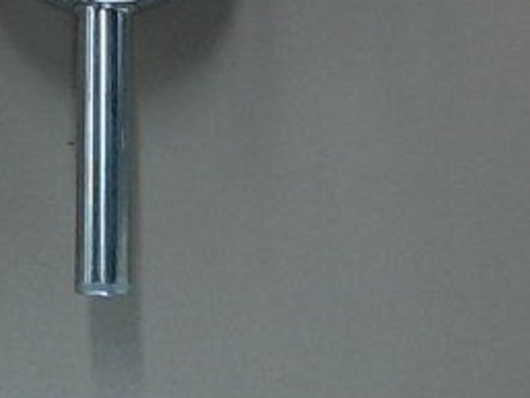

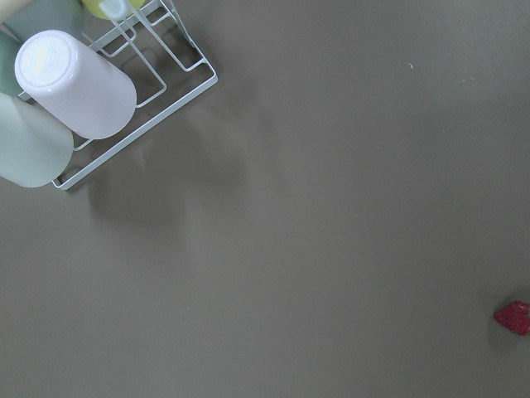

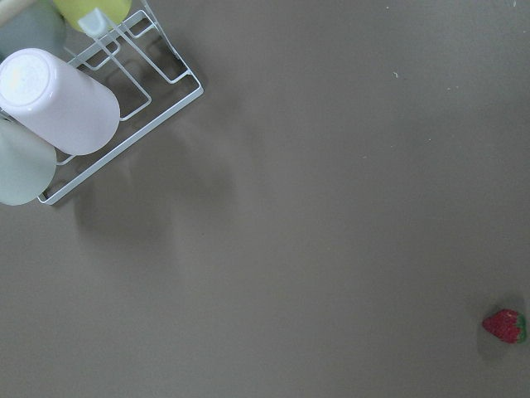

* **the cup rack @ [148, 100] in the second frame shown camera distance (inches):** 17.9
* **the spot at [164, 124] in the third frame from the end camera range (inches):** 13.9
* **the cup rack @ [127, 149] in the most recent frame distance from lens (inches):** 17.7
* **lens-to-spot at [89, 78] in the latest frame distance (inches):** 13.4
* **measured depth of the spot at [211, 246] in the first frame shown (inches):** 14.2
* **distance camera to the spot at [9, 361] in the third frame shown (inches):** 16.5
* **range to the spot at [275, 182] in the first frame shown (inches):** 14.3
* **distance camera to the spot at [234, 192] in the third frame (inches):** 17.0
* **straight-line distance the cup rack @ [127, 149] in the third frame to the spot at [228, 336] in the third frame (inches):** 9.5
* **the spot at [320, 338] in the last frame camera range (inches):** 15.7
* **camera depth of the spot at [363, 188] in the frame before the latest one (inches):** 16.6
